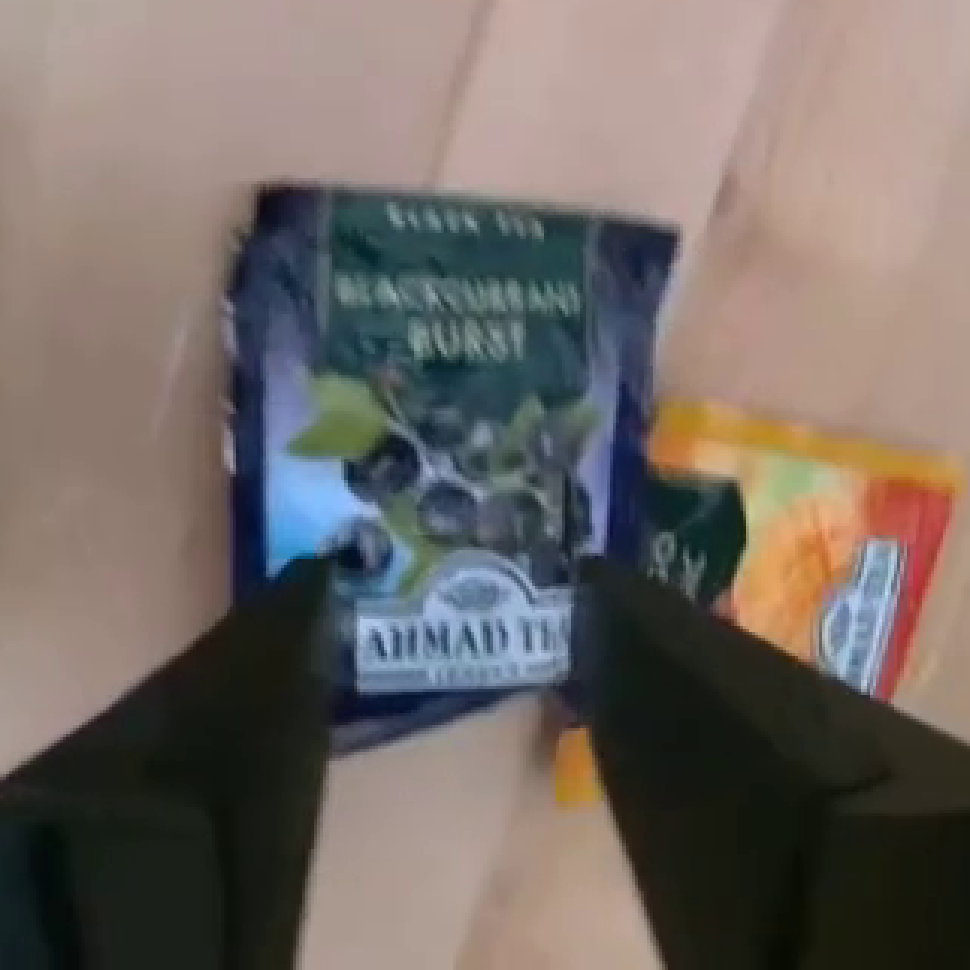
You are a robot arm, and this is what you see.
| the dark blue sachet width estimate (metres) | 0.056 |
| the dark blue sachet camera depth (metres) | 0.123 |
